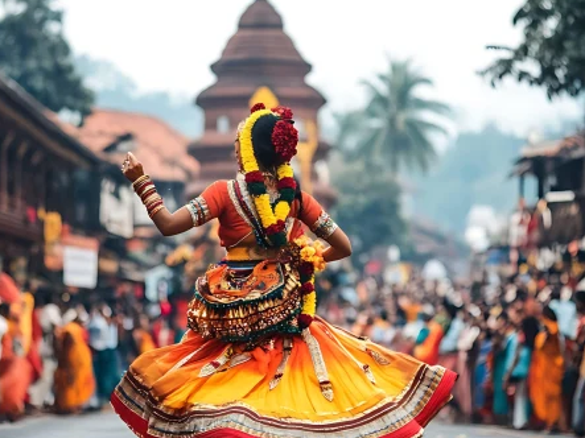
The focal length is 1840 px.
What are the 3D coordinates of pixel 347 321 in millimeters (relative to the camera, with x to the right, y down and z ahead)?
(1553, 2867, 51456)

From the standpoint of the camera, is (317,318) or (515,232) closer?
(317,318)

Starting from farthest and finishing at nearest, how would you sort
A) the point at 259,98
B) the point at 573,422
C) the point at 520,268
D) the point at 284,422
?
the point at 259,98 > the point at 520,268 > the point at 573,422 > the point at 284,422

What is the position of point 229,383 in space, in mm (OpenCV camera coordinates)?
(-379, 982, 10960)

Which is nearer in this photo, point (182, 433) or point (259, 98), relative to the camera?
point (182, 433)

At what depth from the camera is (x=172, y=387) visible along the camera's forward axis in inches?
433

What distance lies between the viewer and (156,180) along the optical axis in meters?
77.5

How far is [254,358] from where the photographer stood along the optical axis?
11.2m

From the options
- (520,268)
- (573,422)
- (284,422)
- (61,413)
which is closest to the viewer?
(284,422)

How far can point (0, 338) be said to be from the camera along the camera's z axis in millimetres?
24370

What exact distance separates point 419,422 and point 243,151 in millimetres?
1964

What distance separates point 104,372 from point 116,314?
270 centimetres

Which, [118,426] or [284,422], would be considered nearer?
[284,422]

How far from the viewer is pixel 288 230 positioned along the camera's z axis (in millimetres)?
11399

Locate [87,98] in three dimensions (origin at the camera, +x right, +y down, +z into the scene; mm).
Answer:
(-7505, -4430, 67357)

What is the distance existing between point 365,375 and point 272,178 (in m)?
1.33

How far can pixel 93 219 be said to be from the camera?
61.8 metres

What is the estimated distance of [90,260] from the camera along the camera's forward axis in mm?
42966

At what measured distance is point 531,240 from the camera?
56.2 metres

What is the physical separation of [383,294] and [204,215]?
198ft

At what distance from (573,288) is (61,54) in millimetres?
30416

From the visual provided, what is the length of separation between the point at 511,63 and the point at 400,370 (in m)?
21.9

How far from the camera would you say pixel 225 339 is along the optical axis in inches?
443
